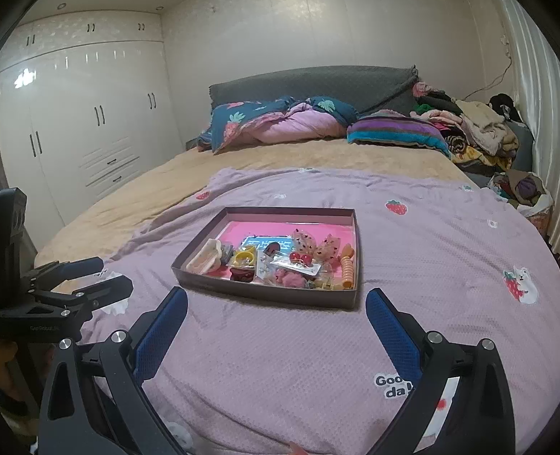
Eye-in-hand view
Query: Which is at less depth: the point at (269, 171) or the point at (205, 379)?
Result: the point at (205, 379)
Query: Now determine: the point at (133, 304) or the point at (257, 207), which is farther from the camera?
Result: the point at (257, 207)
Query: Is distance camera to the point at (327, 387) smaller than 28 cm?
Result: yes
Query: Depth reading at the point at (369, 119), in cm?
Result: 111.6 cm
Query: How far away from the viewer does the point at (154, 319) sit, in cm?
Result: 7.8 cm
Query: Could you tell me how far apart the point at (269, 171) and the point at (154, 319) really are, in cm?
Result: 73.7 cm
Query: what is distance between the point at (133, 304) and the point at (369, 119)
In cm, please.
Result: 136.6 cm
